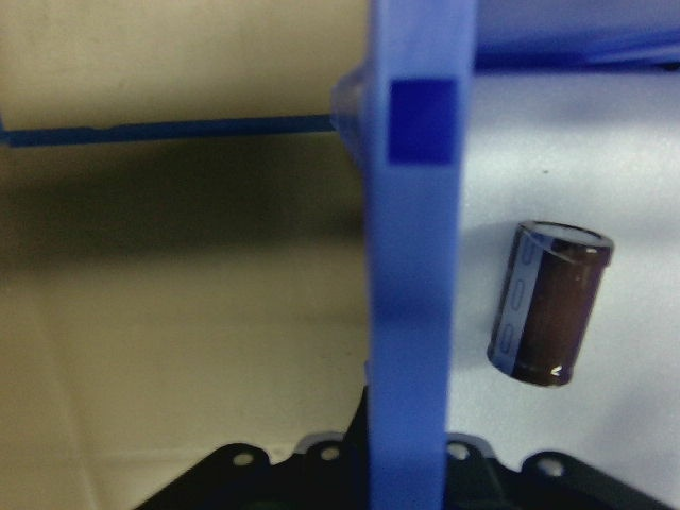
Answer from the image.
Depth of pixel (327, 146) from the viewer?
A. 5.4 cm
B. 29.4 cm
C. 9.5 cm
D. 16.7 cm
B.
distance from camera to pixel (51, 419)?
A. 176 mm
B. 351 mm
B.
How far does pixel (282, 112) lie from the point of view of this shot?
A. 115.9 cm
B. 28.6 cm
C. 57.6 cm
B.
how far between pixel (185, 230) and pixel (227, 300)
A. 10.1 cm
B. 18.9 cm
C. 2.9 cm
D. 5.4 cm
D.
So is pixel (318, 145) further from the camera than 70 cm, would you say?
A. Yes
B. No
B.
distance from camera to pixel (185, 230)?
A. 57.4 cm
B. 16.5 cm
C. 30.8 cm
C.
